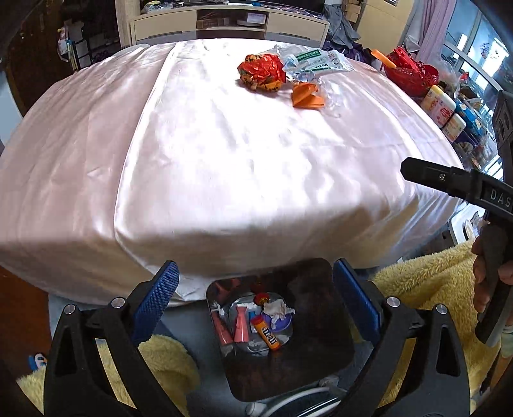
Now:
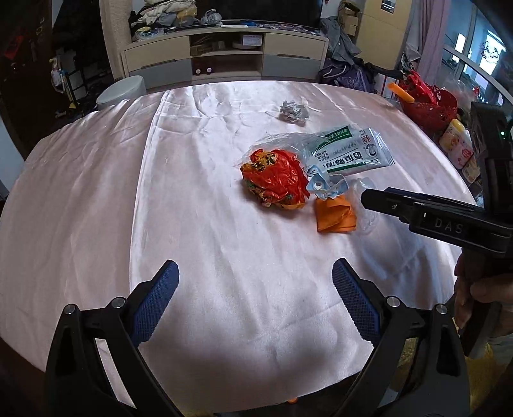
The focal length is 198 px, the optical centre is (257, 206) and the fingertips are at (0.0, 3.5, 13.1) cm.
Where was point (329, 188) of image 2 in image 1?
[302, 78]
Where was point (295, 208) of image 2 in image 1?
[275, 85]
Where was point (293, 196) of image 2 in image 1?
[273, 76]
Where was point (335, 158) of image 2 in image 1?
[308, 67]
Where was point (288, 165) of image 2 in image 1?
[271, 59]
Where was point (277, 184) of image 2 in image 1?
[262, 70]
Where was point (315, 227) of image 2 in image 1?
[291, 104]
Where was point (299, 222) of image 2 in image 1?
[278, 99]
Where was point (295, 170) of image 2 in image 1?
[275, 62]
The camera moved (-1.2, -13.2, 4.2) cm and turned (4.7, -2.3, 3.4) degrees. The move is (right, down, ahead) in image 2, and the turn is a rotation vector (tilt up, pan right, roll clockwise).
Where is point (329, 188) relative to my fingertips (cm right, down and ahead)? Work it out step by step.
In image 1: (302, 78)
Lens distortion: too large to triangulate
Depth by eye: about 16.4 cm
Right of the camera: about 6.3 cm
Down from the camera: about -1.6 cm
Offset = (right, down, depth) - fingertips = (6.3, -1.6, 16.4) - (0.0, 3.5, 13.1) = (6.3, -5.1, 3.3) cm
Would the fingertips close on that exact spot? no
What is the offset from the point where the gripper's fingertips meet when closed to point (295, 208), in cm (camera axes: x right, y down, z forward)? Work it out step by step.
In image 1: (275, 85)
Lens distortion: too large to triangulate
Depth by eye: about 18.0 cm
Right of the camera: about 3.6 cm
Down from the camera: about 0.1 cm
Offset = (right, down, depth) - fingertips = (3.6, 0.1, 18.0) - (0.0, 3.5, 13.1) = (3.6, -3.4, 4.9) cm
Would the fingertips close on that exact spot? no
